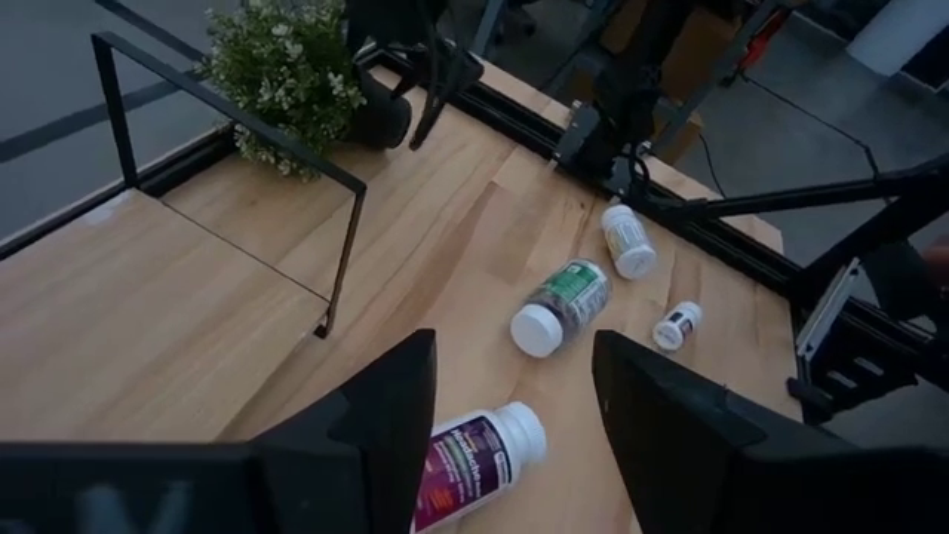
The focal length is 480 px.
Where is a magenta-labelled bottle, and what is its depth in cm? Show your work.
Position in the image: (475, 460)
Edges: (450, 420), (486, 502)
Span in pixels = sqrt((486 - 450)^2 + (502 - 420)^2) = 90 px
Actual span ≈ 6.2 cm
Distance from the camera = focal length * actual span / span in pixels = 480 * 6.2 / 90 = 33.1 cm
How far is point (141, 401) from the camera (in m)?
0.304
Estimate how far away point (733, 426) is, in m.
0.064
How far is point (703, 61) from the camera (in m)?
2.142
